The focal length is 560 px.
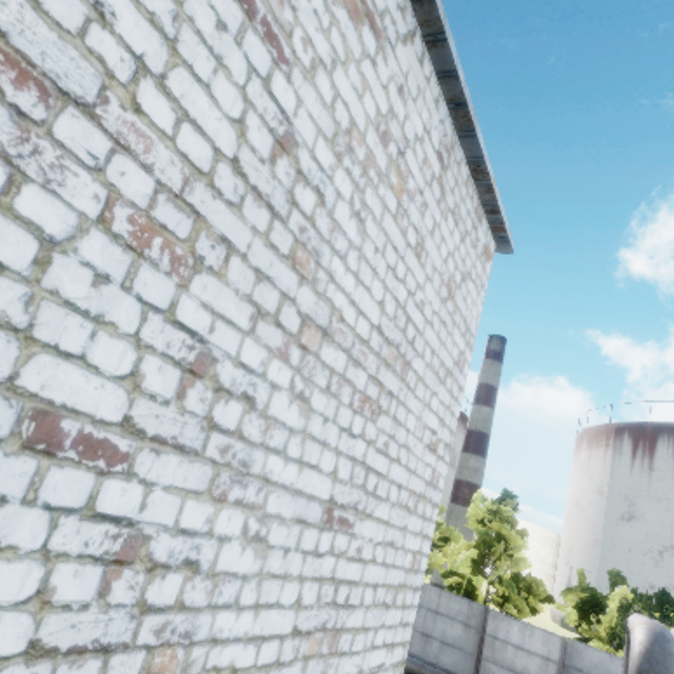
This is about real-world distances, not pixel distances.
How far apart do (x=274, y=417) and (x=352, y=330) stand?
1544 millimetres

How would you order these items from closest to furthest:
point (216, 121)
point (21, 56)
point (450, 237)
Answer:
point (21, 56) < point (216, 121) < point (450, 237)

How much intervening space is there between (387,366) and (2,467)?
483 cm

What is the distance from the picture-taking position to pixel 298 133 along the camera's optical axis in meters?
4.68

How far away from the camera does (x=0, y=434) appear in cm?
276

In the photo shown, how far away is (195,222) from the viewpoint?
148 inches

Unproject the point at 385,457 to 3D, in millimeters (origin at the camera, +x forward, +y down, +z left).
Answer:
(7328, 1496, -598)

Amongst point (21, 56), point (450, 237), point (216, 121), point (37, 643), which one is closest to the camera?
point (21, 56)

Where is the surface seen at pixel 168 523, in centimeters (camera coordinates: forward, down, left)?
(394, 128, 119)

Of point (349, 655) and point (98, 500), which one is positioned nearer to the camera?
point (98, 500)

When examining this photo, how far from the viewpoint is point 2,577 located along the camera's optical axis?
2895 millimetres

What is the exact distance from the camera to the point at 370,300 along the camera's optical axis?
6347 millimetres

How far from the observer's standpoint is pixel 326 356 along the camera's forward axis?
562 cm

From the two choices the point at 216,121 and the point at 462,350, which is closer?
the point at 216,121

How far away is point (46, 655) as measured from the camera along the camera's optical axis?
10.5 ft

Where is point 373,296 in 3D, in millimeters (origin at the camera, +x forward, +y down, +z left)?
(6417, -488, -402)

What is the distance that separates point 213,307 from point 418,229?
13.4 feet

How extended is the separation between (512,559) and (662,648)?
19905 mm

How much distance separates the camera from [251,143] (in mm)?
4151

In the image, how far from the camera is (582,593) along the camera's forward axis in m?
26.1

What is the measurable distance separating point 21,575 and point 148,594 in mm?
1076

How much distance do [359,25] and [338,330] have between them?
10.1 ft

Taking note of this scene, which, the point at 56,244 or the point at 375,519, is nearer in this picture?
the point at 56,244
